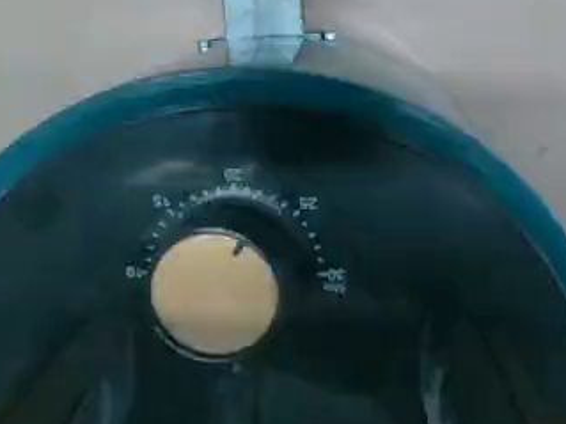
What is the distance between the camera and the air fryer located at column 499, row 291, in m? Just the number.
0.180
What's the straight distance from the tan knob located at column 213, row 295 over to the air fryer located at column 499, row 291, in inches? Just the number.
2.9
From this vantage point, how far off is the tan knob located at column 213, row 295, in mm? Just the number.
161
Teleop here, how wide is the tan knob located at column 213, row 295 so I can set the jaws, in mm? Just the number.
29
